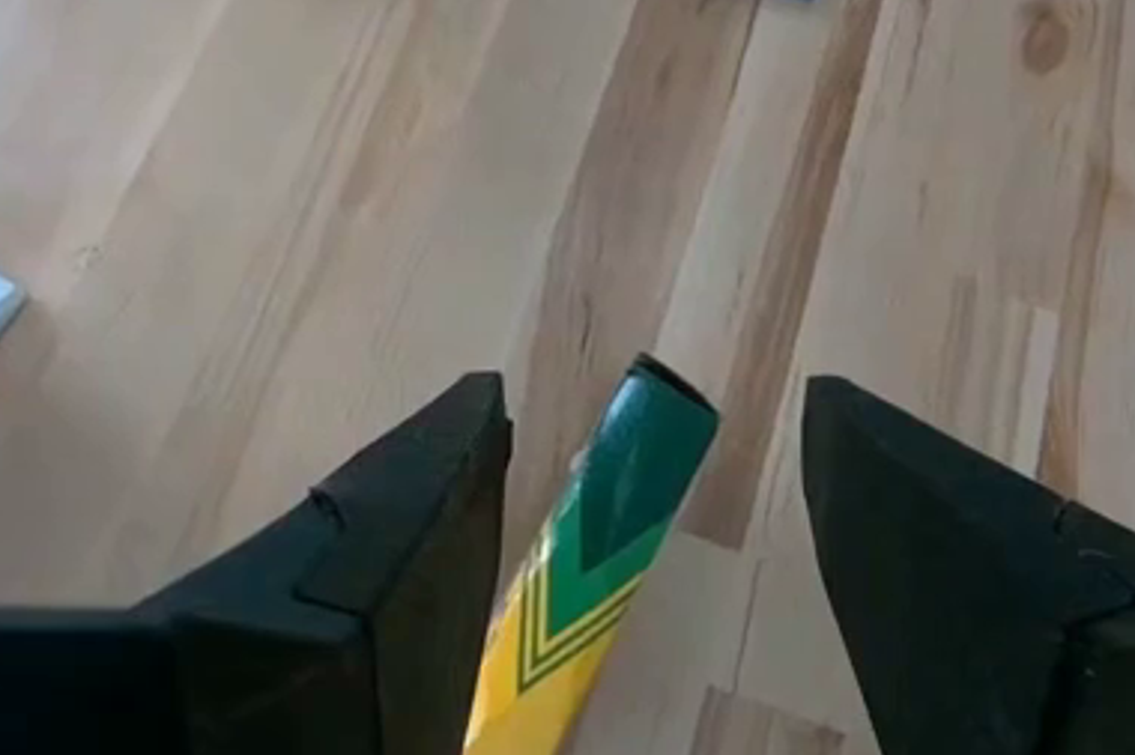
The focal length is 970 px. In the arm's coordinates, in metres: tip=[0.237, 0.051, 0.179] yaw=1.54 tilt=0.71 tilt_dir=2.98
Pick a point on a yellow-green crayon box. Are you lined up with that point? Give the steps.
Yellow-green crayon box: pixel (592, 577)
Spot straight below the gripper: (569, 526)
Gap right in the image: about 0.006 m
Gap up in the image: about -0.011 m
Image right, in the arm's axes = (cos(yaw), sin(yaw)) = (cos(1.54), sin(1.54)) = (0.031, 1.000)
Image up, in the arm's axes = (-sin(yaw), cos(yaw)) = (-1.000, 0.031)
Move = gap right * image right + gap up * image up = 0.006 * (0.031, 1.000) + (-0.011) * (-1.000, 0.031) = (0.011, 0.006) m
New position = tip + move = (0.237, 0.051) + (0.011, 0.006) = (0.248, 0.057) m
Length of the move = sqrt(0.011^2 + 0.006^2) = 0.013 m
Lined up (within 0.02 m)? 0.013 < 0.02, so yes
